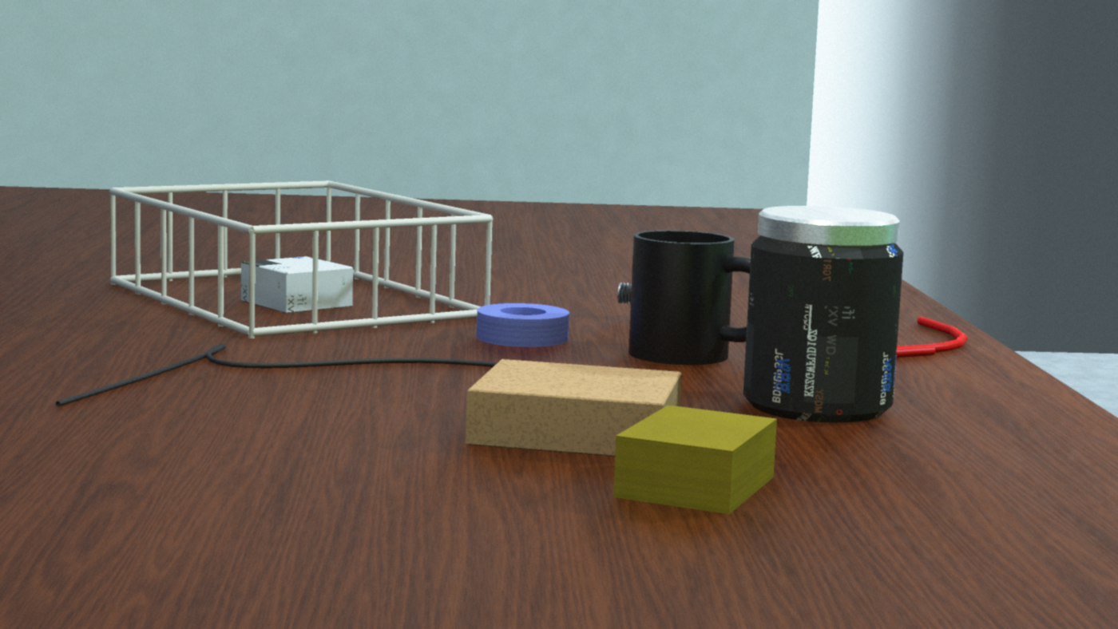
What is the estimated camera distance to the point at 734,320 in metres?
1.335

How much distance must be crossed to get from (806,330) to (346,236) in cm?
80.3

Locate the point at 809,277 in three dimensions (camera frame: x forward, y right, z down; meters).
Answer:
(0.995, 0.140, -0.021)

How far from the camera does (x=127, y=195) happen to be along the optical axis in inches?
53.26

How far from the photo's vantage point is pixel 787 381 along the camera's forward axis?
1009 millimetres

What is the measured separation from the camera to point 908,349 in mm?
1214

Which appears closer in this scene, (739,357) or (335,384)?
(335,384)

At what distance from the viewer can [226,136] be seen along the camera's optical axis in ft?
15.510

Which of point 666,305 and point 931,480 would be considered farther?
point 666,305

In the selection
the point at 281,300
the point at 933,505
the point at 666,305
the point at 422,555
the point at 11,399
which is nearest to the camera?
the point at 422,555

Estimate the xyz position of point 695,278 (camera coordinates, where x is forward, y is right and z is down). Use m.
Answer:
(1.152, 0.089, -0.023)

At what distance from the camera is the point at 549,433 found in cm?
92.3

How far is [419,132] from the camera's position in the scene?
5.202m

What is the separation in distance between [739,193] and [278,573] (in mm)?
5654

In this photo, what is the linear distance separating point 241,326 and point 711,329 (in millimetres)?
318

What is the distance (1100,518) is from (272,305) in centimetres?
67.0

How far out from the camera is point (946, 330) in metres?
1.308
